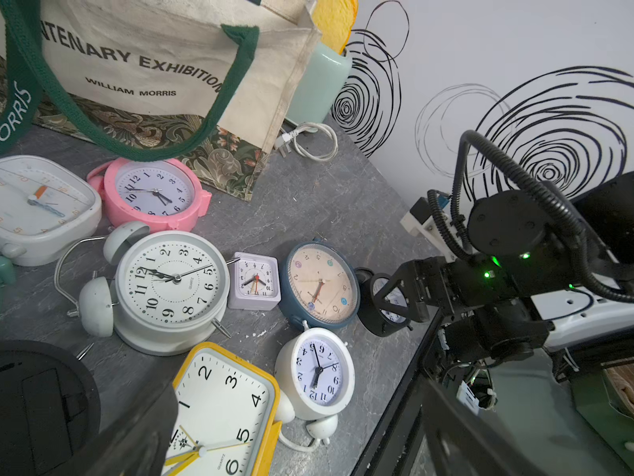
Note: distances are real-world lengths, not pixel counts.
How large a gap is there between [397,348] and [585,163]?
1.659ft

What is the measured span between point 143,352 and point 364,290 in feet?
0.99

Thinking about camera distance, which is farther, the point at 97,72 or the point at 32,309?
the point at 97,72

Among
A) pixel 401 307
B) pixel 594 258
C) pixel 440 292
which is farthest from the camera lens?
pixel 401 307

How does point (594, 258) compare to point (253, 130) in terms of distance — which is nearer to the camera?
point (594, 258)

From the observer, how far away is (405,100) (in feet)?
2.29

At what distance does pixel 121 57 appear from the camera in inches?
9.06

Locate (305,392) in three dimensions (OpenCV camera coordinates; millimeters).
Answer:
(-13, 157, 286)

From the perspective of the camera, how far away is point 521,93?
0.57 m

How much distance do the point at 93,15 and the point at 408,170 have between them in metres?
0.69

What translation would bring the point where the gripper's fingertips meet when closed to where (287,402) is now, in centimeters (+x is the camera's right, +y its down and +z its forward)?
(-2.4, 10.7, 17.6)

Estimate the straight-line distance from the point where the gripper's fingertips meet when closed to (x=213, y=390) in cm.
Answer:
18.9

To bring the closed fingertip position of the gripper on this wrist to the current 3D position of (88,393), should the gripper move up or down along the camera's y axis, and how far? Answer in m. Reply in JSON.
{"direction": "down", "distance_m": 0.051}

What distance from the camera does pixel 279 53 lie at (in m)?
0.28

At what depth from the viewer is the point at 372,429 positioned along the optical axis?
1.101 feet

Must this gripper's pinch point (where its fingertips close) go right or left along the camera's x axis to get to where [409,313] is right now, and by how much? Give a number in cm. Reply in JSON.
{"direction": "right", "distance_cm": 11.6}

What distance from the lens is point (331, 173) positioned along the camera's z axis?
604 mm

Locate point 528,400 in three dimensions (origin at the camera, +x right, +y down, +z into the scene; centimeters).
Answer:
(40.5, 29.2, 53.5)

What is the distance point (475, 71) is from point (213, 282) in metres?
0.67

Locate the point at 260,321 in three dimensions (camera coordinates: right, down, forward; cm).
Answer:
(-7.2, 9.9, 33.0)

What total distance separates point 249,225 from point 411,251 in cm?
37.3

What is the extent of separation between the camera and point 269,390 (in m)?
0.26

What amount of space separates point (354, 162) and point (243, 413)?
0.58m

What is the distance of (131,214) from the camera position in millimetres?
272

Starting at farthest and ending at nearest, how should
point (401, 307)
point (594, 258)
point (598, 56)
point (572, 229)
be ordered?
point (598, 56), point (401, 307), point (594, 258), point (572, 229)

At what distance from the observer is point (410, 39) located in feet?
2.15

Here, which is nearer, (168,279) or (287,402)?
(168,279)
